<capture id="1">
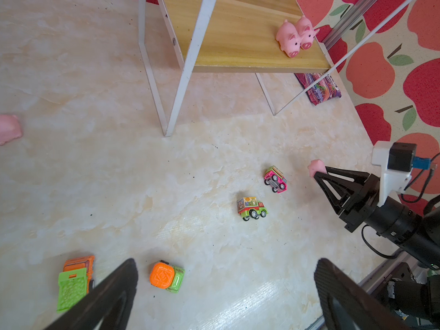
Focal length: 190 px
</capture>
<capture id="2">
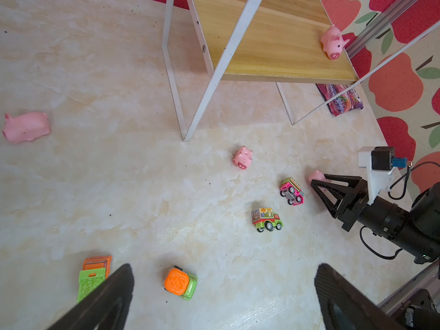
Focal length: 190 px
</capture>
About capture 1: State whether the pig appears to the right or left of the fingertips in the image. Right
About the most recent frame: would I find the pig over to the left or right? Right
